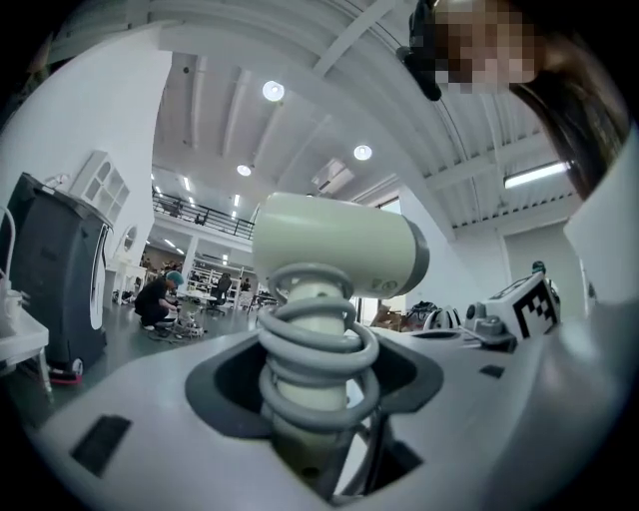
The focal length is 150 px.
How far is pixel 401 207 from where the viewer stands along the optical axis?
4.005 metres

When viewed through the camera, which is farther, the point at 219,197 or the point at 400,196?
the point at 219,197

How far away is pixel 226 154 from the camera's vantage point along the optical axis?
16.123 feet

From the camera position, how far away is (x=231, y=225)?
5729mm

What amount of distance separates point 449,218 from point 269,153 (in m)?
6.072

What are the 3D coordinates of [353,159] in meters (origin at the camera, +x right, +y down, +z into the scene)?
(1.317, -3.373, 4.655)

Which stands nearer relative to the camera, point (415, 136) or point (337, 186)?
point (415, 136)

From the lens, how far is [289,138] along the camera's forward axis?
435.1cm

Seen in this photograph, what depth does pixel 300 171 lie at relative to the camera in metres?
5.610

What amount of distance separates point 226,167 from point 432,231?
7.803m

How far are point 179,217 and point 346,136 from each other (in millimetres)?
6483

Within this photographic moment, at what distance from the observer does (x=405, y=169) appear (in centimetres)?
147.7

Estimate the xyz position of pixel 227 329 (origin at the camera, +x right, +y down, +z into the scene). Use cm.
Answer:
(-169.9, 142.6, 245.1)

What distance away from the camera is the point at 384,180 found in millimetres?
4312

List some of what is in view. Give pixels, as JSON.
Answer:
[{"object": "dryer", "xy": [334, 255]}]

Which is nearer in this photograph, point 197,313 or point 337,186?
point 197,313

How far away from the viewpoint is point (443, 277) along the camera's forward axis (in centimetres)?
267.8

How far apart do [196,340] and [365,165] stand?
640.7 cm
